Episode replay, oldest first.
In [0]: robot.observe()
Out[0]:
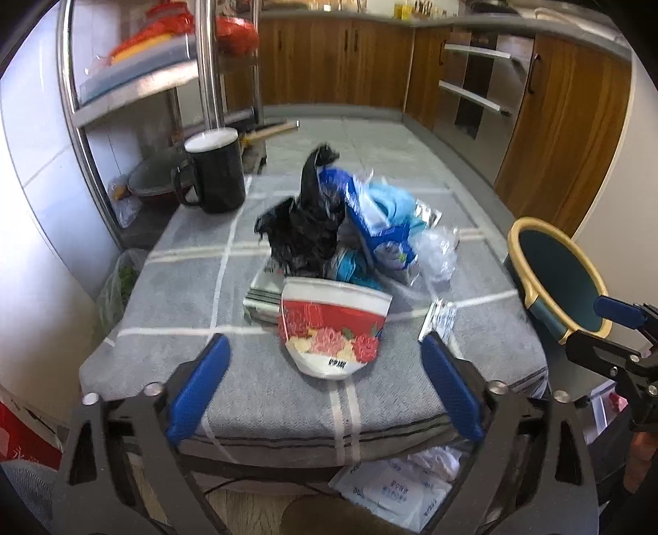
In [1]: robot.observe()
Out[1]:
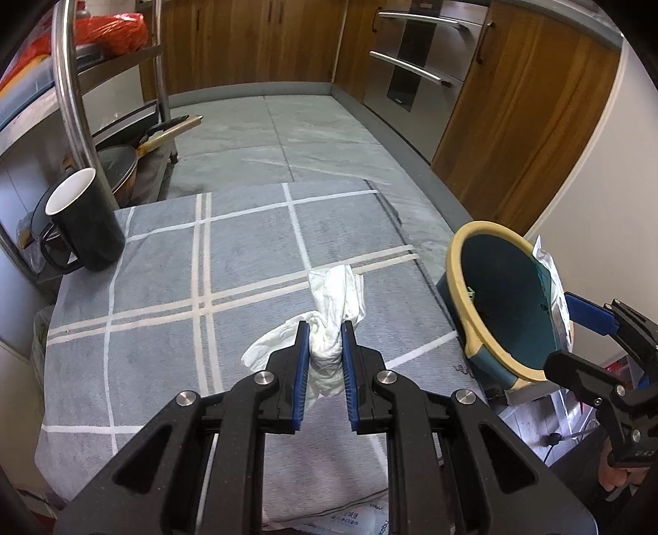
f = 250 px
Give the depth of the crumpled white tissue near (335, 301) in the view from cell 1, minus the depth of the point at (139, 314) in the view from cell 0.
-11.1 cm
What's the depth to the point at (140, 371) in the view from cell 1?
18.3 cm
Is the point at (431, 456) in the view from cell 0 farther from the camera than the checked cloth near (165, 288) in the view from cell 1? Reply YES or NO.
YES
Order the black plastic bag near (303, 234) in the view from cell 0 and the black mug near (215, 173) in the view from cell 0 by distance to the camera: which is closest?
The black plastic bag
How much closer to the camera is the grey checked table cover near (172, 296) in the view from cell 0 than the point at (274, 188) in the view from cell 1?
10.3 cm
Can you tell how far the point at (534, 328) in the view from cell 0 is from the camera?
23.5 cm
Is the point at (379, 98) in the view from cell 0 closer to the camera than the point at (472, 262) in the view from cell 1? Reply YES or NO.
NO
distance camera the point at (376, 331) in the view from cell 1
24.8 cm
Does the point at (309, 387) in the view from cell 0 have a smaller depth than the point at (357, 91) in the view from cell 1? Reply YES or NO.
YES
